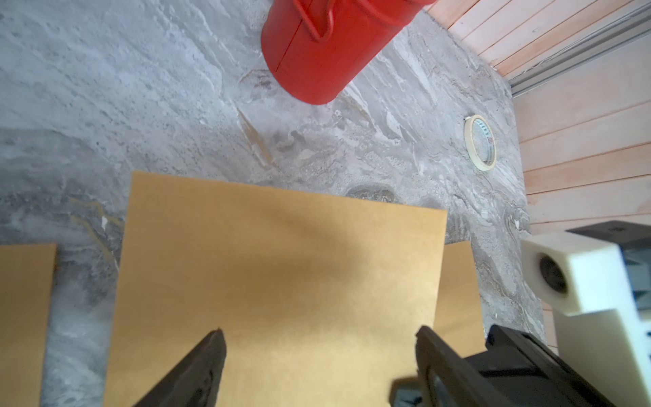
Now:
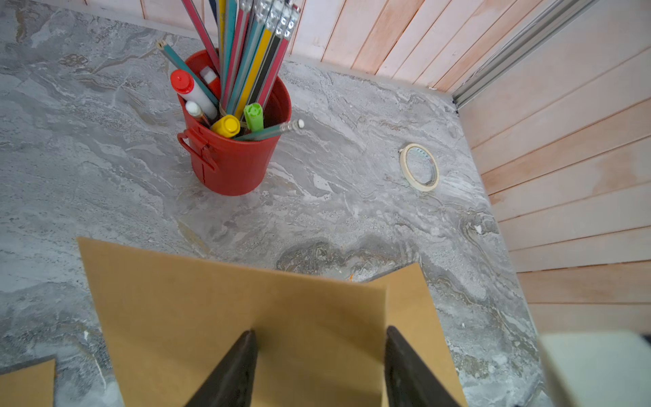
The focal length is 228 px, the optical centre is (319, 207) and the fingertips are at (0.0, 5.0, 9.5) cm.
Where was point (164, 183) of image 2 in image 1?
[225, 54]
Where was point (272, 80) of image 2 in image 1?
out of view
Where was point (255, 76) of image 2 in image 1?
out of view
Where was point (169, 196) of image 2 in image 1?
[230, 73]
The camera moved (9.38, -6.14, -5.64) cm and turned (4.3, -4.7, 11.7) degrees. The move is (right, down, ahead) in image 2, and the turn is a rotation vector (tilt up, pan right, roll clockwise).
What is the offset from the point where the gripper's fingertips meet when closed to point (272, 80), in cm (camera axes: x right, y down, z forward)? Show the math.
Same point in image 1: out of view, so can't triangulate
Depth ≈ 19.7 cm
Right of the camera ≈ -4.1 cm
Down from the camera ≈ -10.3 cm
Offset = (right, down, depth) - fingertips = (-4.1, -10.3, 19.7) - (0.0, 5.0, 9.5) = (-4.1, -15.3, 10.2) cm
Between the fingers? no
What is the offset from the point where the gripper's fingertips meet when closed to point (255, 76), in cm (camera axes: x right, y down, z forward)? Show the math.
Same point in image 1: out of view, so can't triangulate
Depth ≈ 18.7 cm
Right of the camera ≈ -5.3 cm
Down from the camera ≈ -10.1 cm
Offset = (right, down, depth) - fingertips = (-5.3, -10.1, 18.7) - (0.0, 5.0, 9.5) = (-5.3, -15.1, 9.2) cm
Between the fingers? no
